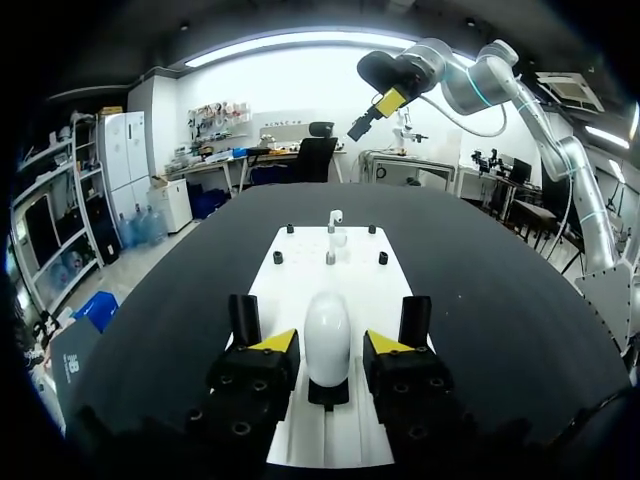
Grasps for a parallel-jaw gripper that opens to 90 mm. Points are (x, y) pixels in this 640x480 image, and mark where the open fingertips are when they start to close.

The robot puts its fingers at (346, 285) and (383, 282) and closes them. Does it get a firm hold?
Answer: No

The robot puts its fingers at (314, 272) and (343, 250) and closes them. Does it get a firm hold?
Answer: No

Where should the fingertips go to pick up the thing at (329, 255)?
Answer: [[308, 255], [353, 256]]

